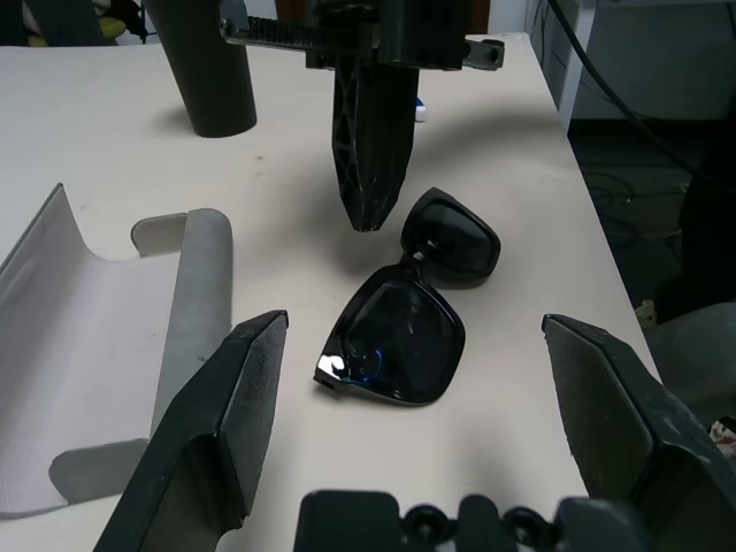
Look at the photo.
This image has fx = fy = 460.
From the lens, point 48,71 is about 25.2 in away.
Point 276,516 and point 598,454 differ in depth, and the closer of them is point 598,454.
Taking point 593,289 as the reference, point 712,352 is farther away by 4.6 in.
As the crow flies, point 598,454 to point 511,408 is 3.4 in.
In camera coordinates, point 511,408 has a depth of 6.7 in.
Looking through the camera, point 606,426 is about 3.3 in away.
